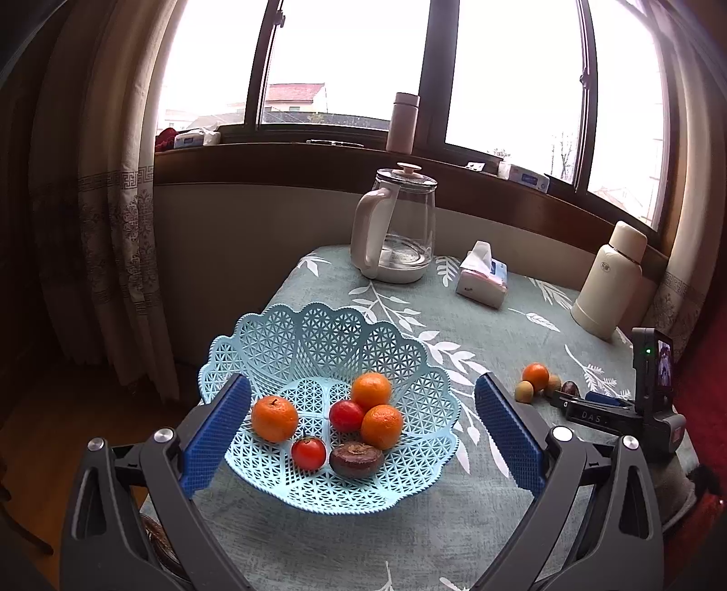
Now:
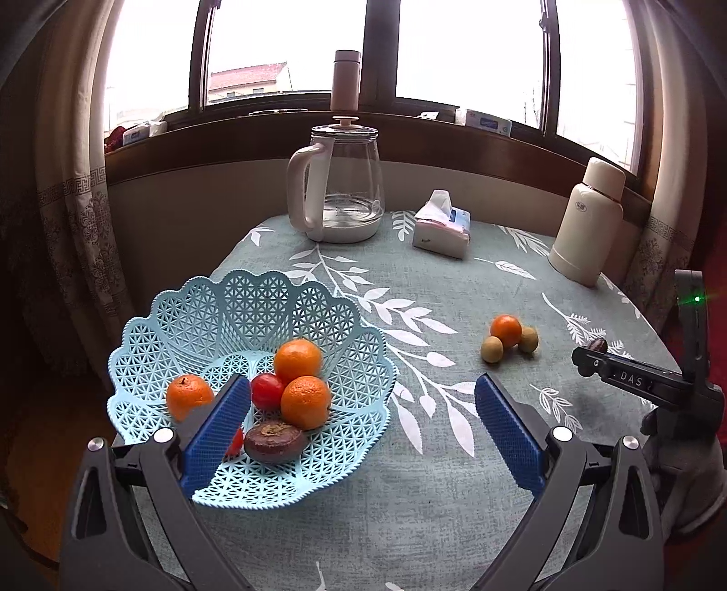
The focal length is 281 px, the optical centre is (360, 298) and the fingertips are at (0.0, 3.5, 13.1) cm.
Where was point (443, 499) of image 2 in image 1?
[486, 510]
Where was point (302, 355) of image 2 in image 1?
[380, 386]
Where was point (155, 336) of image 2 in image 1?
[237, 355]
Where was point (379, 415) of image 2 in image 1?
[447, 439]
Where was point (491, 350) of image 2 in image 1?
[523, 393]
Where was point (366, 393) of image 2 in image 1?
[432, 421]
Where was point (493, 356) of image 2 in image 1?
[525, 398]
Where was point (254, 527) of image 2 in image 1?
[332, 533]
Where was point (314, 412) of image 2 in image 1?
[393, 435]
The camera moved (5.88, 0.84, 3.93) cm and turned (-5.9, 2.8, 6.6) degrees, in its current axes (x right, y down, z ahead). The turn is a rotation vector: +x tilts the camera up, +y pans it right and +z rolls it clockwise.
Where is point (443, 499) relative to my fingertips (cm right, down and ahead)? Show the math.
Same point in image 1: (486, 510)
Lens distortion: too large to triangulate
Depth by eye ≈ 15.3 cm
Right of the camera ≈ 5.8 cm
Down from the camera ≈ 14.1 cm
From the fingertips = (right, down, depth) - fingertips = (5.8, 14.1, 15.3) - (0.0, 3.5, 13.1) = (5.8, 10.6, 2.2) cm
Would closing now pinch that exact spot? no
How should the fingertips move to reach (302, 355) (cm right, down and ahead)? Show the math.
Same point in image 1: (380, 386)
Lens distortion: small
Without the rotation = (380, 386) rotated by (5.9, -2.8, -6.6) degrees = (374, 353)
Parallax in x = 374 - 302 = 72 px
Pixels from centre = 374 - 360 = 14 px
Depth = (focal length · move right - pixels from centre · move ahead) / parallax = (281 · 5.88 - 14 · 3.93) / 72 = (1652.28 - 55.02) / 72 = 1597.26 / 72 = 22.2 cm
Right of the camera ≈ -4.7 cm
Down from the camera ≈ 4.6 cm
From the fingertips = (right, down, depth) - fingertips = (-4.7, 4.6, 22.2) - (0.0, 3.5, 13.1) = (-4.7, 1.1, 9.1) cm
Would closing now pinch that exact spot? no
